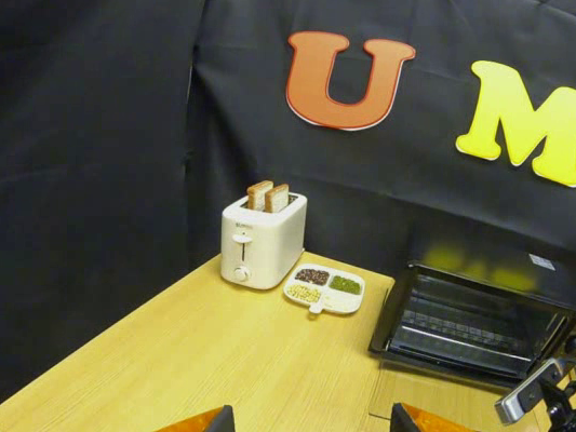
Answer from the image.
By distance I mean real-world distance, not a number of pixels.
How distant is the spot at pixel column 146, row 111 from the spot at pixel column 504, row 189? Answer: 85.5 cm
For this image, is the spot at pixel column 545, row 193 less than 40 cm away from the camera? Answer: no
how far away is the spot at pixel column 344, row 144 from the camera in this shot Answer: 79.6 cm
